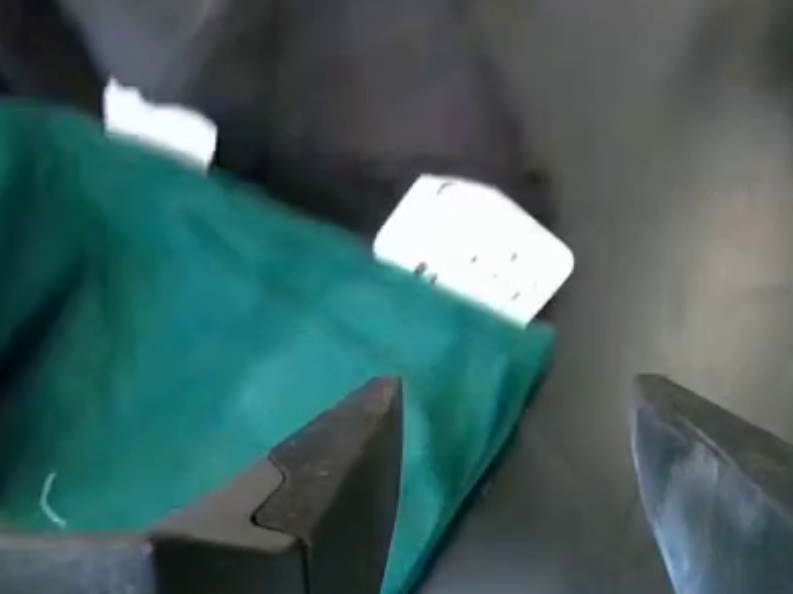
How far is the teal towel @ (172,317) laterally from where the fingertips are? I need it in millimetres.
98 mm to the left.
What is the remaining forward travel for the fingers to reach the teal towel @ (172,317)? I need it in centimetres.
8.3 cm.
